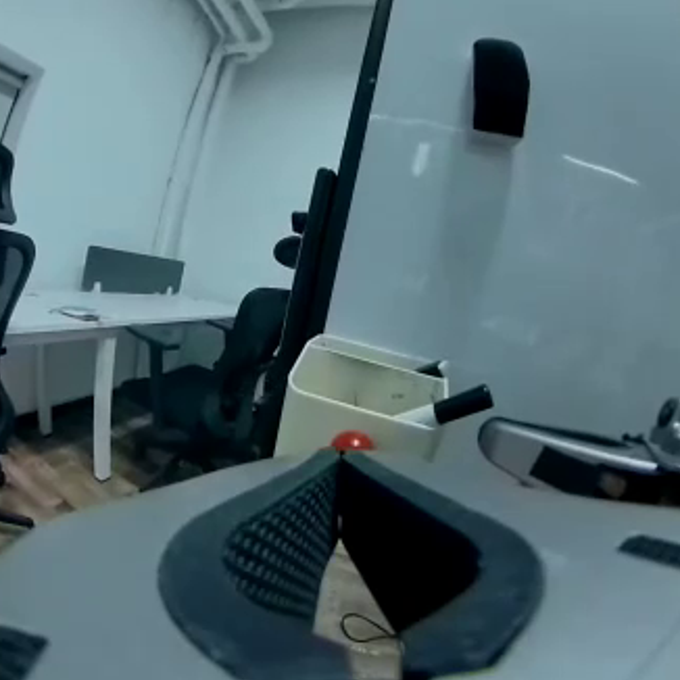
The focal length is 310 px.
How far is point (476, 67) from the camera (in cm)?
25.5
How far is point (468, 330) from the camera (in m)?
0.292
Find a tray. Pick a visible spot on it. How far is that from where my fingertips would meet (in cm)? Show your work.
Where the fingertips would meet: pixel (354, 440), depth: about 11.0 cm
Tray: pixel (349, 384), depth: about 26.1 cm
Forward = object depth - fingertip depth = 26.1 - 11.0 = 15.1 cm
Right of the fingertips: about 0.6 cm
Down from the fingertips: about 2.2 cm
Total distance = sqrt(forward^2 + right^2 + down^2) = sqrt(15.1^2 + 0.6^2 + 2.2^2) = 15.3 cm
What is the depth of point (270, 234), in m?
2.086
